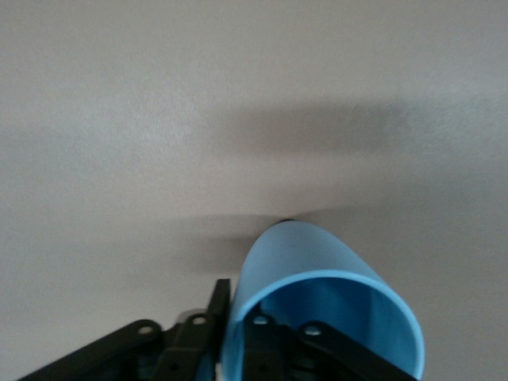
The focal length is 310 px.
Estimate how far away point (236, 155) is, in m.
0.192
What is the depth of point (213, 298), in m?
0.142
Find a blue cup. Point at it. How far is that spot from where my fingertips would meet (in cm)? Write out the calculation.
Where the fingertips would meet: pixel (237, 310), depth: about 16.4 cm
Blue cup: pixel (304, 275), depth: about 11.1 cm
Ahead = object depth - fingertip depth = 11.1 - 16.4 = -5.3 cm
Right of the fingertips: about 2.8 cm
Down from the fingertips: about -3.3 cm
Straight-line distance = sqrt(ahead^2 + right^2 + down^2) = sqrt((-5.3)^2 + 2.8^2 + (-3.3)^2) = 6.8 cm
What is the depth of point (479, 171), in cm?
19.4
